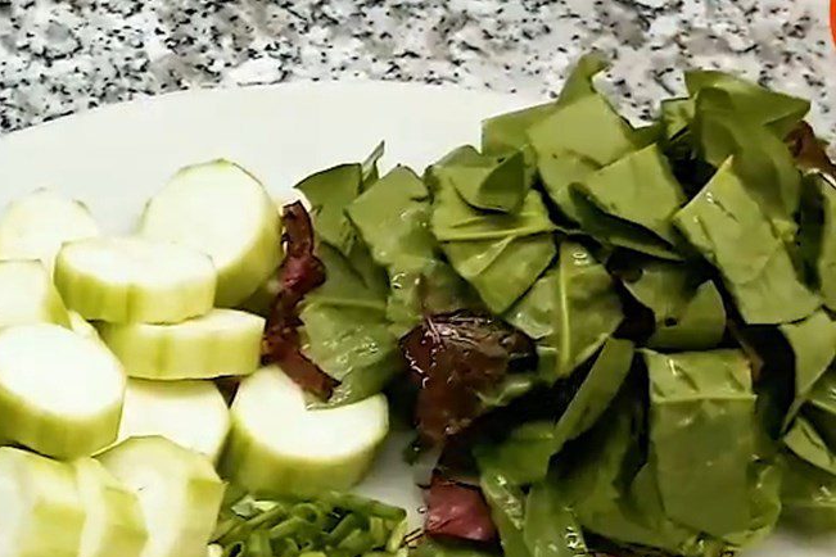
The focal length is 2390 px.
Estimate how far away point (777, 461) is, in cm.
68.2
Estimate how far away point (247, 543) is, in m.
0.662
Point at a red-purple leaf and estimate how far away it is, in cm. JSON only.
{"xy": [290, 298], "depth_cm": 71.3}
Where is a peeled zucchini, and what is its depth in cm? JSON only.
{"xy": [166, 517], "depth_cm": 64.4}
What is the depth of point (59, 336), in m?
0.664
